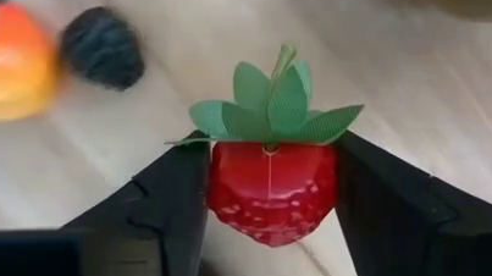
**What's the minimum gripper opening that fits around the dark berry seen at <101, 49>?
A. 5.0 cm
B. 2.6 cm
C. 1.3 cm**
B

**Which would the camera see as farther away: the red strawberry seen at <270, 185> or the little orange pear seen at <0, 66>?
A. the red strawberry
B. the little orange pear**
B

